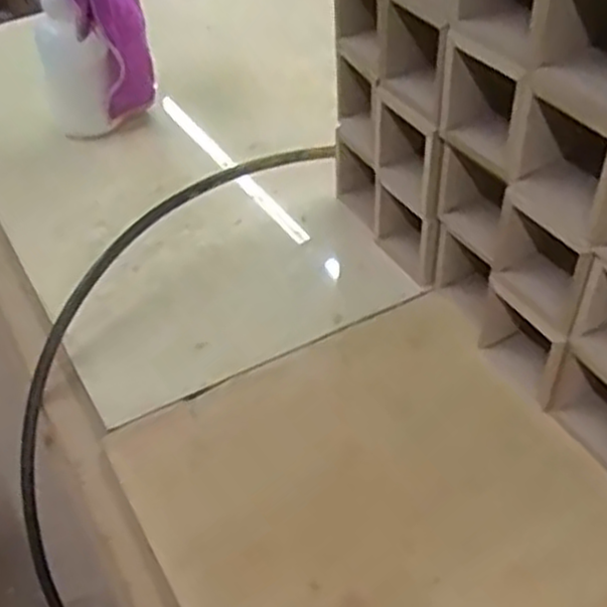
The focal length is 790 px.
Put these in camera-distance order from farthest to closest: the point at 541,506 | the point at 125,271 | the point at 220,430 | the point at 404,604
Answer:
the point at 125,271 > the point at 220,430 > the point at 541,506 > the point at 404,604

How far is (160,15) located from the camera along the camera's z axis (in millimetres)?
777

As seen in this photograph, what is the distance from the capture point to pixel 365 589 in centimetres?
38.0

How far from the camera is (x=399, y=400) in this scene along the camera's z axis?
0.470m

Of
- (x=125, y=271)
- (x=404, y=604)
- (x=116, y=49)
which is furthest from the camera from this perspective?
(x=116, y=49)

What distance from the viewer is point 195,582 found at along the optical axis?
393 mm

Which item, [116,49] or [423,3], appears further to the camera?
[116,49]

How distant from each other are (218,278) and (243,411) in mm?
131

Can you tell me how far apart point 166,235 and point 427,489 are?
28.1cm

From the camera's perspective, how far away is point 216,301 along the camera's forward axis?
549 millimetres

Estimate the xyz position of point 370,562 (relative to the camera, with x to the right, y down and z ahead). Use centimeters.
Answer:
(3.4, 13.2, 39.1)

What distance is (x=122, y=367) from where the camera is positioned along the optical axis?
50.0 cm

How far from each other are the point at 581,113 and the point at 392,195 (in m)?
0.208

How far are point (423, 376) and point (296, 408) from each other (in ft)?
0.265

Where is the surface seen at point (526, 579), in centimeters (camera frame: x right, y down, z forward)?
(11.1, 13.7, 38.2)

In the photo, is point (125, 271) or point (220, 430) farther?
point (125, 271)

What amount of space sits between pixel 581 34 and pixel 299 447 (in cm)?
25.3

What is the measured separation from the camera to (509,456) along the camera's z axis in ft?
1.428

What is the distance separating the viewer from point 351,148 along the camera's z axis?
1.942ft

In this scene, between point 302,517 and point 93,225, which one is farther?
point 93,225

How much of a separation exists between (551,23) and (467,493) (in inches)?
9.16

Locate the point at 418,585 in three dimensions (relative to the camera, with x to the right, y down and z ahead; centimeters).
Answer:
(5.7, 14.0, 38.1)

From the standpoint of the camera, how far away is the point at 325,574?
1.278 ft
